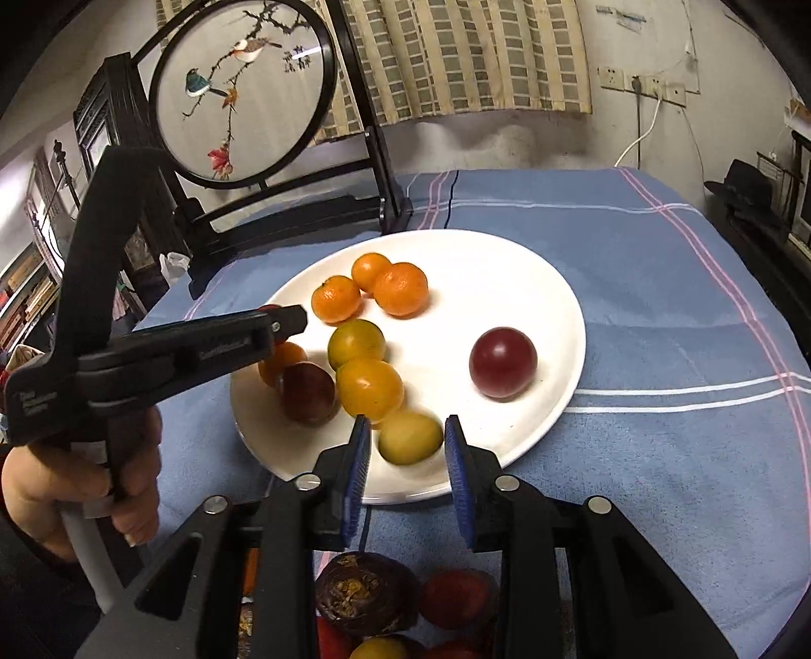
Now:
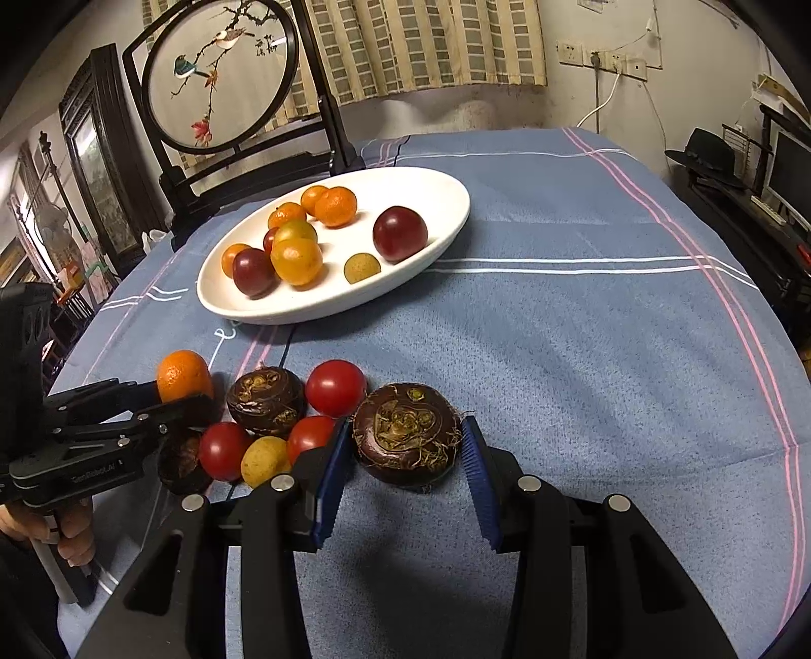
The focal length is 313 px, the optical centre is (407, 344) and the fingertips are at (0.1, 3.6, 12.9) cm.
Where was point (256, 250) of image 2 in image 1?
[312, 367]
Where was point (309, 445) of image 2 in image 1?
out of view
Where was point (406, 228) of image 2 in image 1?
[517, 361]
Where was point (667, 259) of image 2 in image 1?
[758, 382]
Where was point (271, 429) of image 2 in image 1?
[378, 634]
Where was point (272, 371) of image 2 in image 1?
[369, 572]
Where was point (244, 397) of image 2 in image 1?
[343, 609]
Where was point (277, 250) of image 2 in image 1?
[345, 378]
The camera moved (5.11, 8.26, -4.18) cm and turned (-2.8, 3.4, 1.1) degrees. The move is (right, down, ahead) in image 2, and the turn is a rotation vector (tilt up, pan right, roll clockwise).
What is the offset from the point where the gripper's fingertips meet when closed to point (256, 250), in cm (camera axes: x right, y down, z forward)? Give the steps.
Same point in image 1: (312, 367)
Lens distortion: too large to triangulate
Depth ≈ 22.5 cm
Right of the camera ≈ -12.2 cm
Down from the camera ≈ -7.7 cm
Offset = (right, down, depth) - fingertips = (-12.2, -7.7, 22.5) - (0.1, 3.6, 12.9) = (-12.3, -11.3, 9.6) cm
Between the fingers? no
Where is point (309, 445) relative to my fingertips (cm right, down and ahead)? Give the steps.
Same point in image 1: out of view, so can't triangulate
Depth ≈ 12.1 cm
Right of the camera ≈ -4.0 cm
Down from the camera ≈ 4.2 cm
Offset = (right, down, depth) - fingertips = (-4.0, 4.2, 12.1) - (0.1, 3.6, 12.9) = (-4.1, 0.6, -0.8) cm
Between the fingers? maybe
